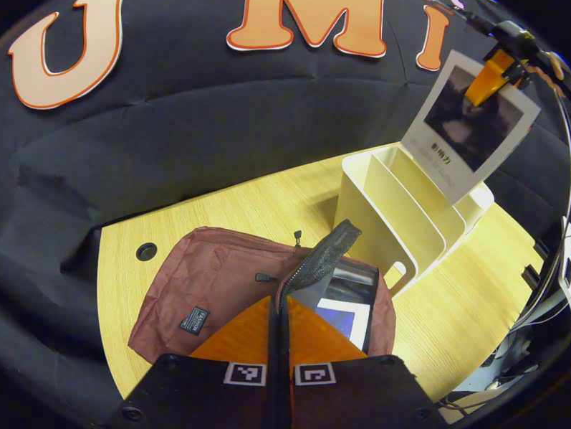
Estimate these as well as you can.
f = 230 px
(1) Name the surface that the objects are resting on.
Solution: A light wood-coloured table
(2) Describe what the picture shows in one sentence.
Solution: A gripper reaches towards an open maroon bag beside a cream file organiser on a table, while another gripper holds up a white book with a dark picture on its cover, in front of a black cloth with orange letters.
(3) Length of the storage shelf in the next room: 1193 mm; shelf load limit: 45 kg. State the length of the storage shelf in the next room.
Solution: 1193 mm
(4) Taking 270 millimetres as the threshold, is the table at (244, 206) beyond it from the camera? Answer yes or no.
Solution: yes
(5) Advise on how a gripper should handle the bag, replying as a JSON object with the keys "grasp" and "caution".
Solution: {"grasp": "pinch the fabric along the edge of the opening", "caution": "move gently, as the fabric is soft and the bag is open"}
